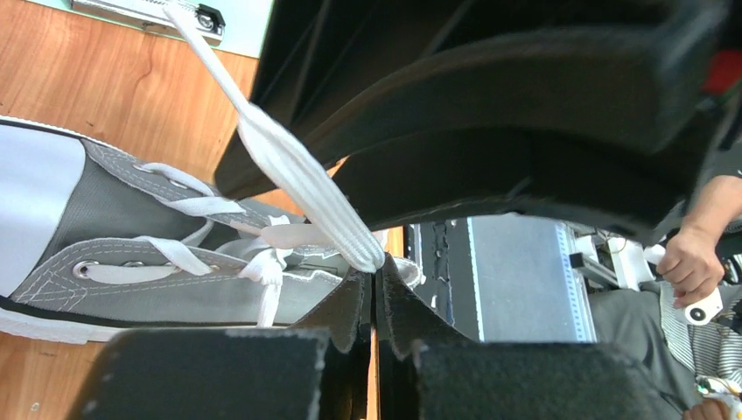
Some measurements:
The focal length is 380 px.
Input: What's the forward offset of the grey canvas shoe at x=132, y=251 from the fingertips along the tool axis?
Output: Something like 0.7 cm.
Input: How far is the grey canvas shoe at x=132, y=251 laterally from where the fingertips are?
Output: Probably 10.3 cm left.
